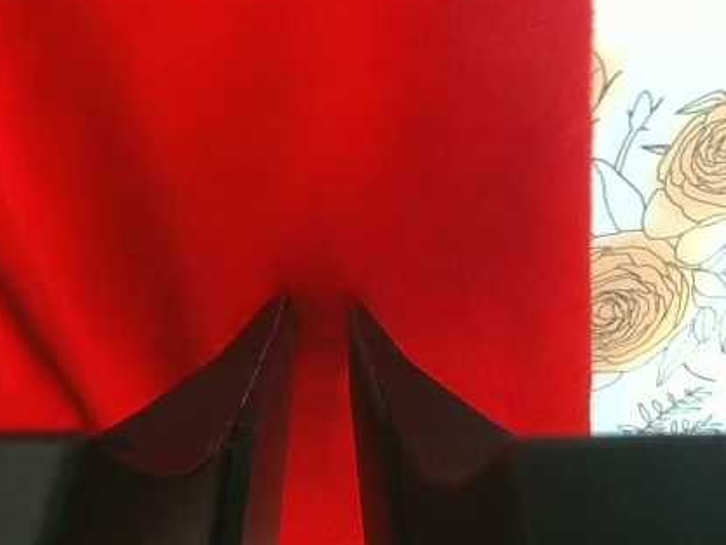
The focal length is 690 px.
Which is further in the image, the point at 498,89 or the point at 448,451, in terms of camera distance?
the point at 498,89

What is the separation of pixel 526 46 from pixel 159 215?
0.249 ft

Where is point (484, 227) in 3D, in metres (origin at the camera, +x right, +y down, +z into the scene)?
(0.025, -0.009, 0.141)

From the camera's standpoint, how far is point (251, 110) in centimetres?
12.3

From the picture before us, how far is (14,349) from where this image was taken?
0.14 metres

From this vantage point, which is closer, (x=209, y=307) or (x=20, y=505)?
(x=20, y=505)

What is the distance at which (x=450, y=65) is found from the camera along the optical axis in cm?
12.1

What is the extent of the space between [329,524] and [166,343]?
2.82 inches

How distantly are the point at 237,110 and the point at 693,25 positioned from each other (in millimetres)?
84

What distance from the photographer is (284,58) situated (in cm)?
11.8

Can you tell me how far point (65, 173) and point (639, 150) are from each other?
0.11 m

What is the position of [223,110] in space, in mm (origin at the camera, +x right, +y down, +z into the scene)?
(-25, -30, 122)

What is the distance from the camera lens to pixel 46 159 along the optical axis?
0.401ft

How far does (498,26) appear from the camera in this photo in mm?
119

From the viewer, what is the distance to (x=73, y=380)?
150 millimetres

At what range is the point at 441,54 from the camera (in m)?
0.12

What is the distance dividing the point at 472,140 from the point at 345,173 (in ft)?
0.08

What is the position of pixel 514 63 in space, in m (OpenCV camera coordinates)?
(0.027, -0.038, 0.123)

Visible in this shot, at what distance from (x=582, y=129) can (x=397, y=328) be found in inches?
2.23

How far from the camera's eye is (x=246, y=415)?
8.5 cm

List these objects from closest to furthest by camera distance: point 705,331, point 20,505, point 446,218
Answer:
point 20,505
point 446,218
point 705,331

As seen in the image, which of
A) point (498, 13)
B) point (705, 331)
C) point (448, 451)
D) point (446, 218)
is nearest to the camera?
point (448, 451)

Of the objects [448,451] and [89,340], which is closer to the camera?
[448,451]
